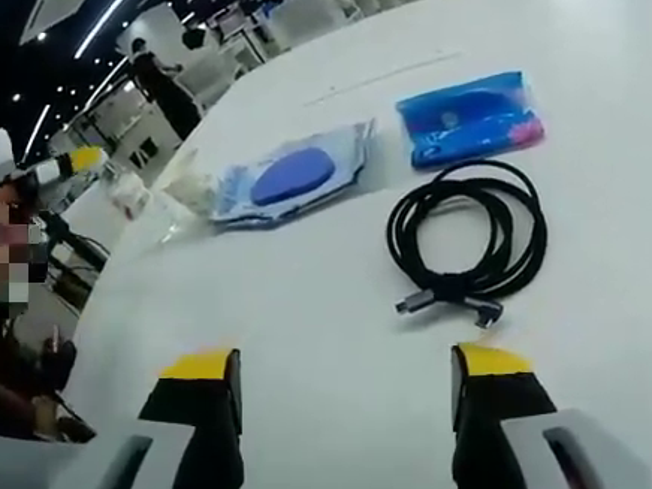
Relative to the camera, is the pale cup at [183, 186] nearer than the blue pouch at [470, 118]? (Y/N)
N

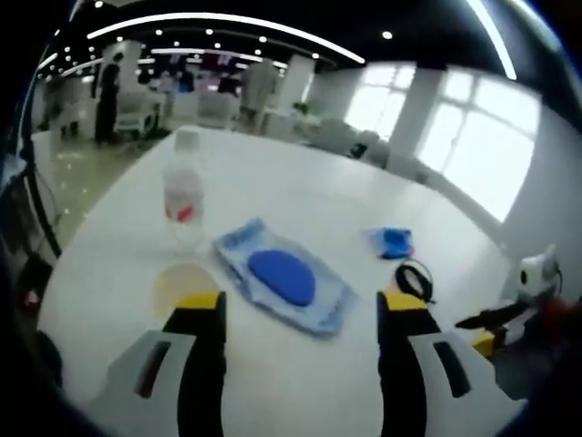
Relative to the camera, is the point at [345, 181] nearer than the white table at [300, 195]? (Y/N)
N

